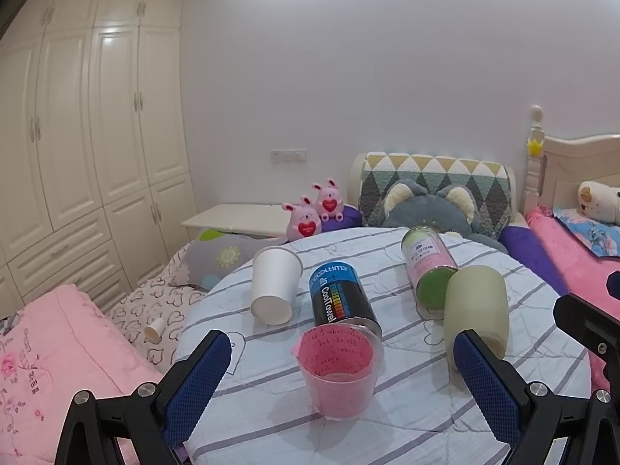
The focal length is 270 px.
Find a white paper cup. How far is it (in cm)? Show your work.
Location: (276, 267)
Endpoints: (252, 284), (297, 286)
Span in the image = sqrt((297 - 252)^2 + (286 - 284)^2) = 45 px
Actual span: about 5.7 cm
Distance = focal length * actual span / span in the image = 270 * 5.7 / 45 = 34.2 cm
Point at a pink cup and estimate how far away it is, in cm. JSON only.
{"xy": [340, 358], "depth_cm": 24.3}
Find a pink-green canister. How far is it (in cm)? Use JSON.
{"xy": [430, 265], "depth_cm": 31.8}
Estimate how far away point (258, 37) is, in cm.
116.3
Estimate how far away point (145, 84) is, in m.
1.204
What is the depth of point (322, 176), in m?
1.457
